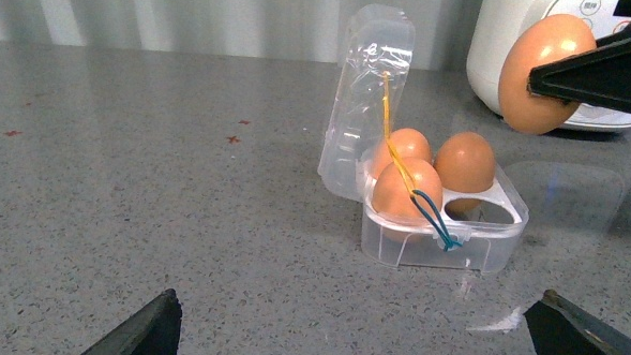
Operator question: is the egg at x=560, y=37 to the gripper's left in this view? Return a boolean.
False
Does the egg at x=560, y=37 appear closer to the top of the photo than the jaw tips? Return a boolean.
True.
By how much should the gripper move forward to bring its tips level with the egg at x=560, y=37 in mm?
Still 137 mm.
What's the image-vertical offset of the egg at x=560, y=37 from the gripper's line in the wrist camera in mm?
Jog 43 mm up.
